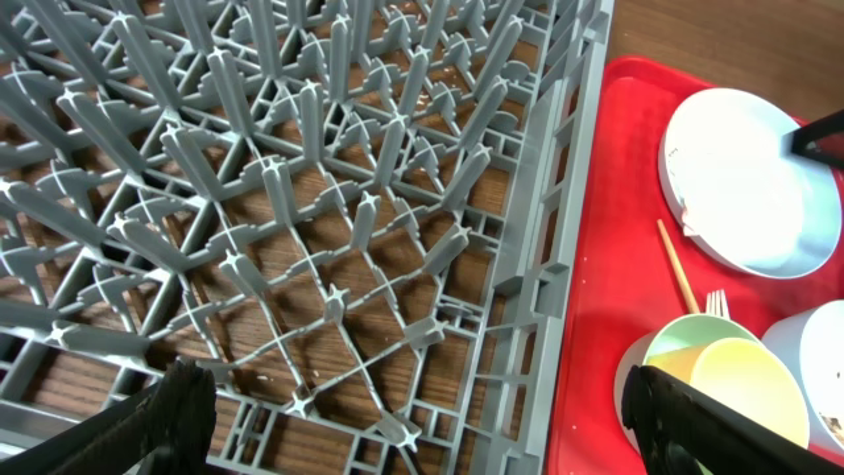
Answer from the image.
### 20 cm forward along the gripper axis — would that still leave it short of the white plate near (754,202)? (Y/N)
Y.

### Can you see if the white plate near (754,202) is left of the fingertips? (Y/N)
N.

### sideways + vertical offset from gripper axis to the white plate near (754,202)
31.0 cm right, then 7.1 cm down.

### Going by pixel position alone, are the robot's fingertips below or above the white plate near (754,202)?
Below.

